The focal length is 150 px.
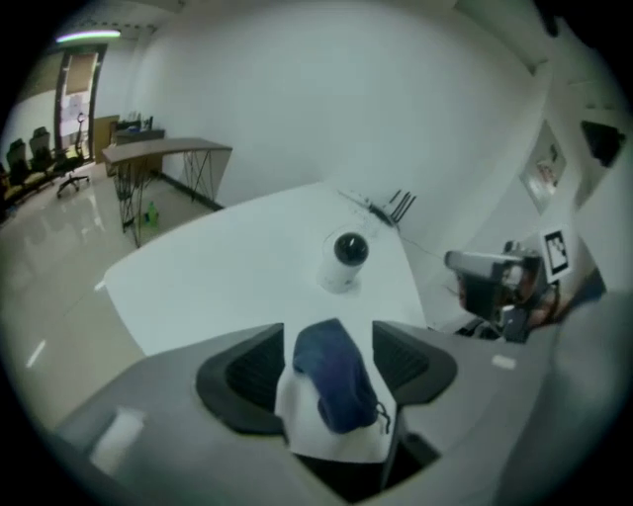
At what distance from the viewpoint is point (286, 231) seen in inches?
15.71

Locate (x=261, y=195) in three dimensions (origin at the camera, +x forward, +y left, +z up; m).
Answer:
(1.219, 0.534, 0.500)

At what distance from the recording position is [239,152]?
106.2 cm

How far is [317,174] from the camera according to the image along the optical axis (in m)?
1.03

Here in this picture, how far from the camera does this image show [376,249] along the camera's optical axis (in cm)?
53.7

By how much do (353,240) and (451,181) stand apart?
1063mm

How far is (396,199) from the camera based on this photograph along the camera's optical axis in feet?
3.15

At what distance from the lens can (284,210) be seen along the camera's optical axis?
485 mm

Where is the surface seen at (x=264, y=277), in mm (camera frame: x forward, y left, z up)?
(266, 107, -48)

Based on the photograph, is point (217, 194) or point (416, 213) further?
point (217, 194)

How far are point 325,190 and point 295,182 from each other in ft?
1.23

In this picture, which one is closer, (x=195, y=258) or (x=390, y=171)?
(x=195, y=258)

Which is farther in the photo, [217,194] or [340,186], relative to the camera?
[217,194]

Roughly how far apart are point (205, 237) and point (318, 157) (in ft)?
3.23

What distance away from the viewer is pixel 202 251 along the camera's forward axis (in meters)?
0.24

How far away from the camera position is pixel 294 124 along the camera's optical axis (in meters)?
0.88

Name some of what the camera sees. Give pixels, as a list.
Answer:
- cloth (332, 380)

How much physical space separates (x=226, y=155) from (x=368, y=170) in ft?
4.08
